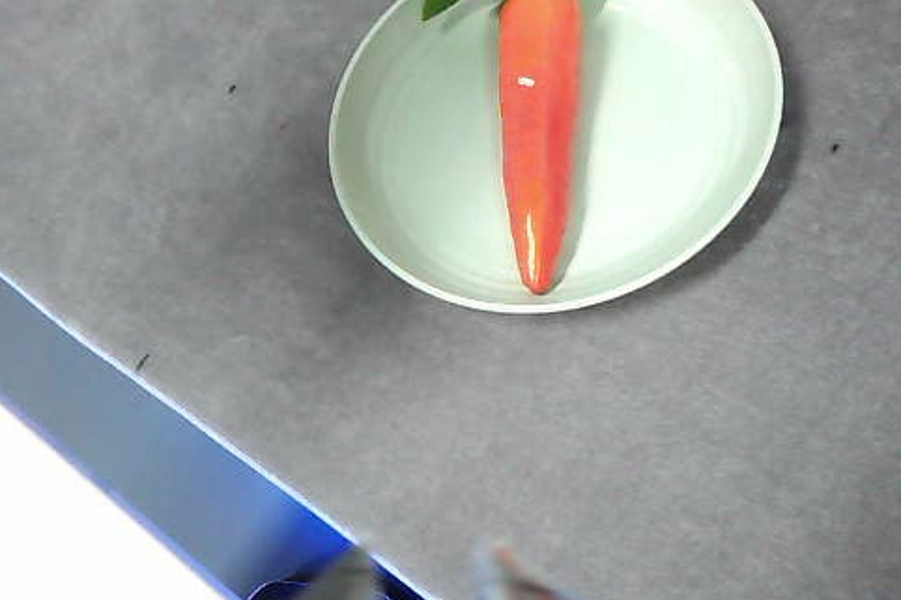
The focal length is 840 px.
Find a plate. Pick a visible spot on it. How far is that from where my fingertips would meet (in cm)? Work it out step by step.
Where the fingertips would meet: at (429, 561), depth ~ 13.4 cm
Plate: at (679, 122), depth ~ 37.9 cm
Forward = object depth - fingertip depth = 37.9 - 13.4 = 24.5 cm
Right of the fingertips ~ 11.2 cm
Down from the fingertips ~ -15.0 cm
Straight-line distance = sqrt(forward**2 + right**2 + down**2) = sqrt(24.5**2 + 11.2**2 + (-15.0)**2) = 30.8 cm
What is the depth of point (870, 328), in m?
0.333
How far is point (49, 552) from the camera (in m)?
0.391
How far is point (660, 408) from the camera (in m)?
0.344
